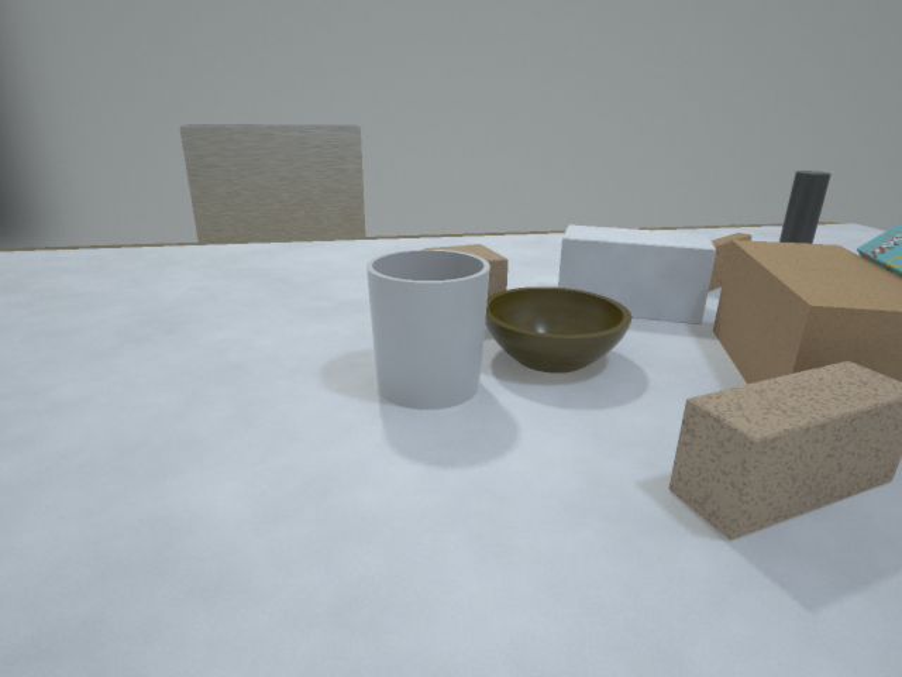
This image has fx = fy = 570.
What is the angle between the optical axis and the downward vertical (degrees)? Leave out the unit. 67
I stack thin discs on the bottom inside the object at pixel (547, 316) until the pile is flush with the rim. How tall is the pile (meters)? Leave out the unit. 0.025
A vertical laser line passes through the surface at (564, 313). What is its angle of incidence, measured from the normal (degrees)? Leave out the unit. 56
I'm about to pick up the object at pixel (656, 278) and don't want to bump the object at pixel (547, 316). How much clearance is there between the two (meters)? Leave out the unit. 0.039
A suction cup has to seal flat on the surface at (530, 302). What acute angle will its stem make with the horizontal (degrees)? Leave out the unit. 24
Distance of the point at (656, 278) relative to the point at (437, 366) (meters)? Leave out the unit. 0.183
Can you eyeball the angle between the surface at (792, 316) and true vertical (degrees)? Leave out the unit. 0
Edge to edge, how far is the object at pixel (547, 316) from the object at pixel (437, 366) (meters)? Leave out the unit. 0.008
